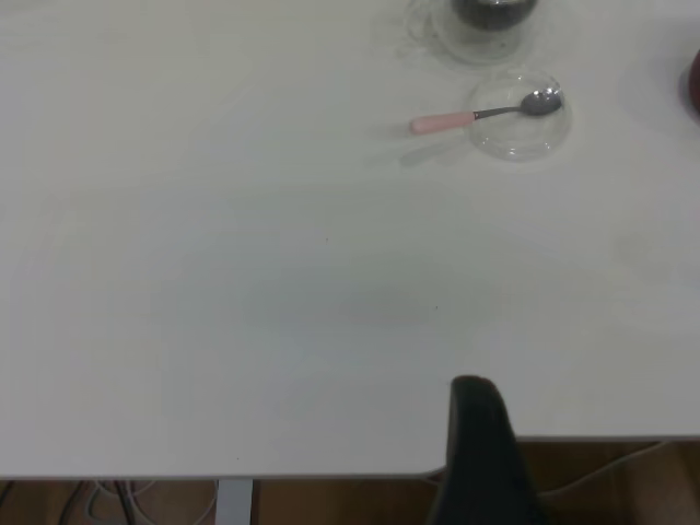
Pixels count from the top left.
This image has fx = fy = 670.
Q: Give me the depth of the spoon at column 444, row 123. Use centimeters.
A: I'd estimate 56.5cm.
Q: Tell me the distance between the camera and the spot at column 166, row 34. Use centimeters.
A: Around 61.5cm.
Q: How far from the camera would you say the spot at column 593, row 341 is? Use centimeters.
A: I'd estimate 48.5cm.
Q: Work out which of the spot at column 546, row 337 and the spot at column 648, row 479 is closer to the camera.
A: It's the spot at column 546, row 337.
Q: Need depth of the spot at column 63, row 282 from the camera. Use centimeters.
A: Its depth is about 51.4cm.
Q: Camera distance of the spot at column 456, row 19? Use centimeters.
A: Roughly 61.3cm.
